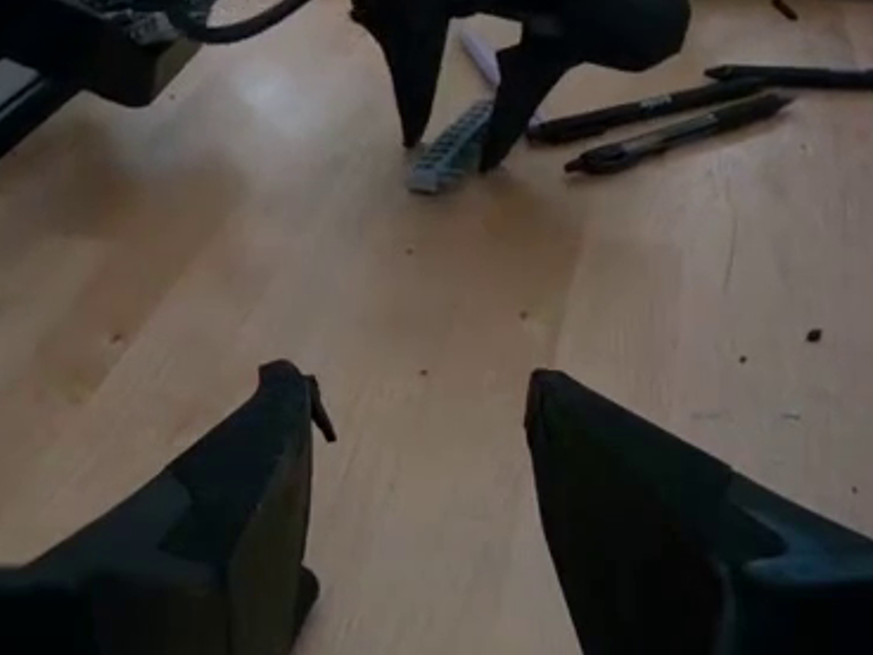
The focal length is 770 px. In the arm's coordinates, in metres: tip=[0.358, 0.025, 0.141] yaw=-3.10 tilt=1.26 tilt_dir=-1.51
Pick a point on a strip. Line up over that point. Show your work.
Strip: at (447, 148)
Going straight down, the gripper lands: below the picture
Error right in the picture: about 0.035 m
Error up in the picture: about 0.291 m
Picture right, in the arm's axes = (cos(yaw), sin(yaw)) = (cos(-3.10), sin(-3.10)) = (-0.999, -0.042)
Picture up, in the arm's axes = (-sin(yaw), cos(yaw)) = (0.042, -0.999)
Move = error right * picture right + error up * picture up = 0.035 * (-0.999, -0.042) + 0.291 * (0.042, -0.999) = (-0.023, -0.292) m
Goal = tip + move = (0.358, 0.025) + (-0.023, -0.292) = (0.335, -0.267) m
Length of the move = sqrt((-0.023)^2 + (-0.292)^2) = 0.293 m
Lined up already (within 0.02 m)? 0.293 >= 0.02, so no
